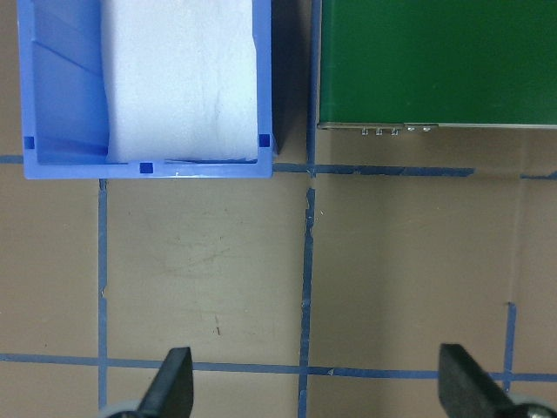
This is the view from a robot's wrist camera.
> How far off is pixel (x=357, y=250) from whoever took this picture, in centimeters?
46.5 cm, roughly.
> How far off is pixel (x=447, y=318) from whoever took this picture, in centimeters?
47.1 cm, roughly.
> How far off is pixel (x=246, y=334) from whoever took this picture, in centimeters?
47.5 cm, roughly.
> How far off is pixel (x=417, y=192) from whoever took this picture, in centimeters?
45.8 cm, roughly.
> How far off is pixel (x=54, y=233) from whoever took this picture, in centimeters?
46.9 cm, roughly.
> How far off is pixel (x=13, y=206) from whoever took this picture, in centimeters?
46.8 cm, roughly.
